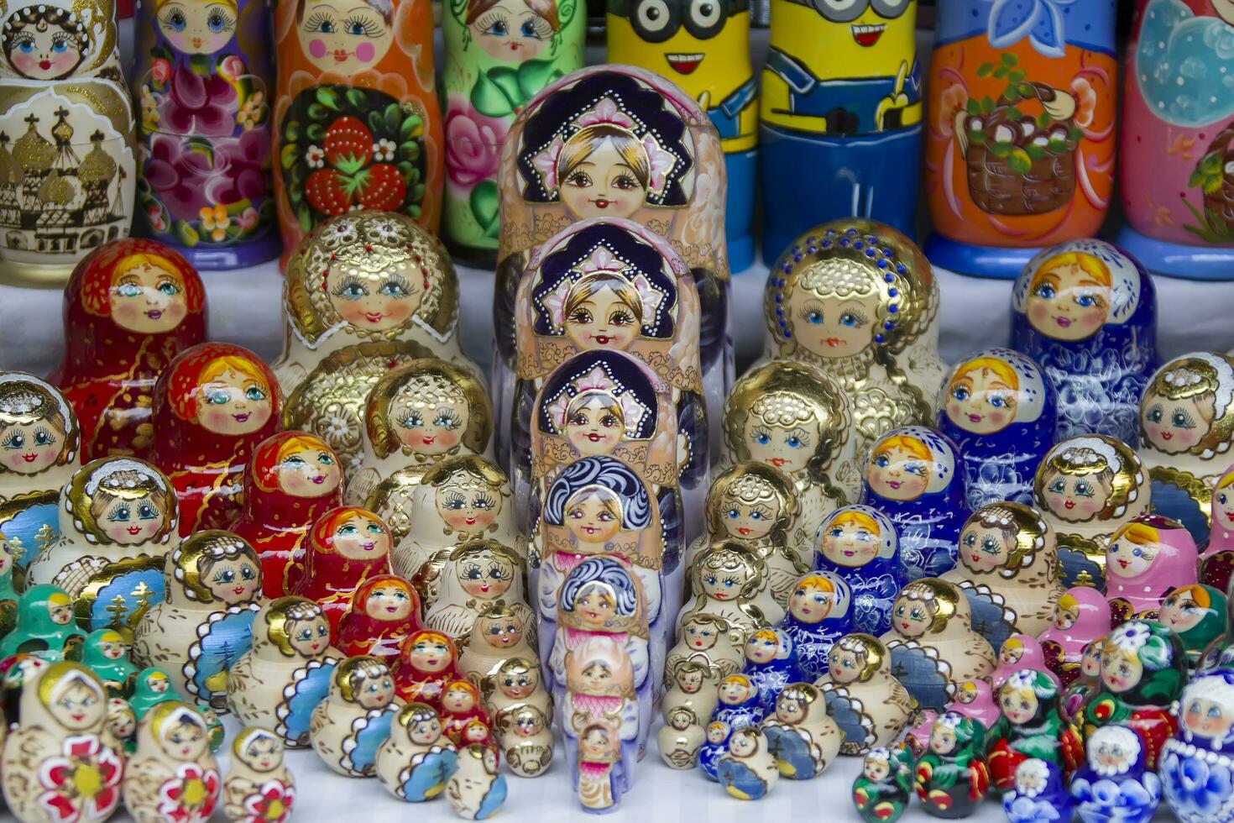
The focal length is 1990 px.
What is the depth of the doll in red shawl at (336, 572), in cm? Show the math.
Endpoints: (376, 514), (304, 597)
Real size ≈ 14.6 cm
Size in the image = √((376 - 304)² + (597 - 514)²) = 110 px
Distance from the camera = focal length × real size / size in the image = 1990 × 14.6 / 110 = 264.1 cm
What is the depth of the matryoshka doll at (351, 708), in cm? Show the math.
Endpoints: (379, 658), (332, 770)
Real size ≈ 14.7 cm
Size in the image = √((379 - 332)² + (770 - 658)²) = 121 px
Distance from the camera = focal length × real size / size in the image = 1990 × 14.7 / 121 = 241.8 cm
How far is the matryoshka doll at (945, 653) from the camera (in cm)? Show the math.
Endpoints: (911, 581), (984, 678)
Real size ≈ 15.6 cm
Size in the image = √((984 - 911)² + (678 - 581)²) = 121 px
Distance from the camera = focal length × real size / size in the image = 1990 × 15.6 / 121 = 256.6 cm
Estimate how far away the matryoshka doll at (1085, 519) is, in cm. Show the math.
Endpoints: (1095, 434), (1095, 589)
Real size ≈ 21.3 cm
Size in the image = 589 - 434 = 155 px
Distance from the camera = focal length × real size / size in the image = 1990 × 21.3 / 155 = 273.5 cm
